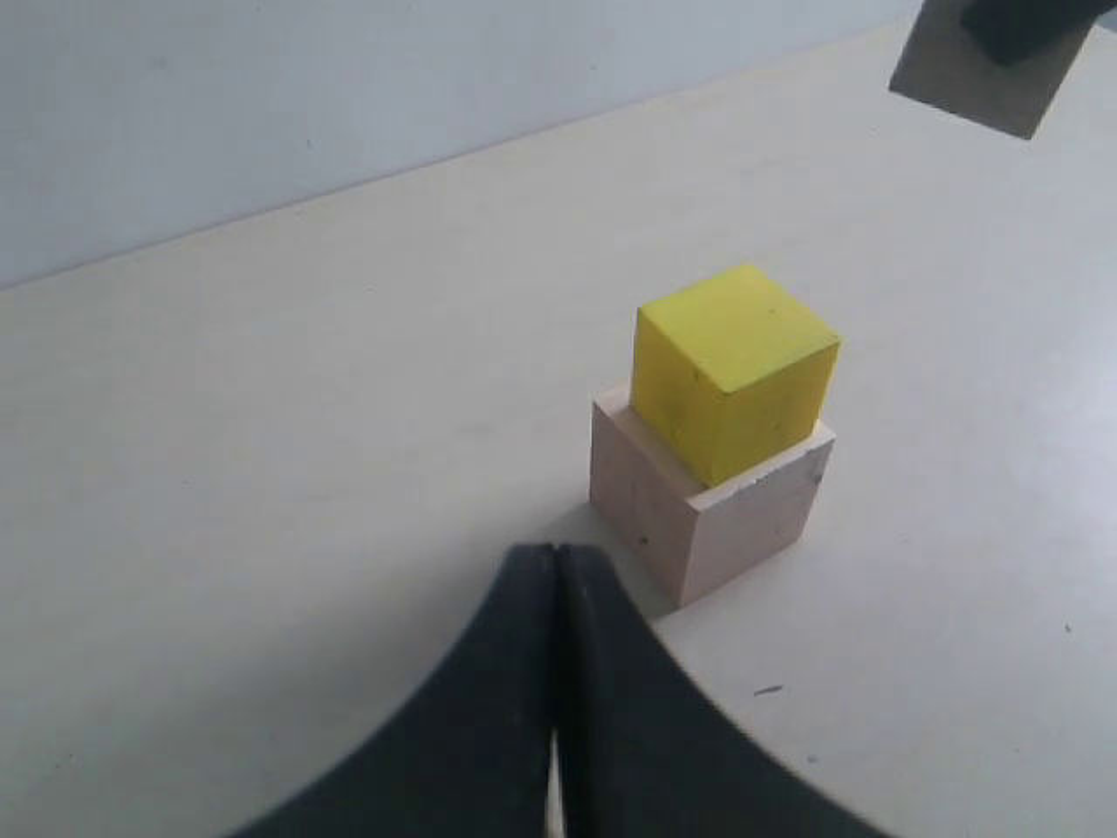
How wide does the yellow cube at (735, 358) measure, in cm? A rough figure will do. About 8cm across.
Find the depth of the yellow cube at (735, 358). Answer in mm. About 334mm.
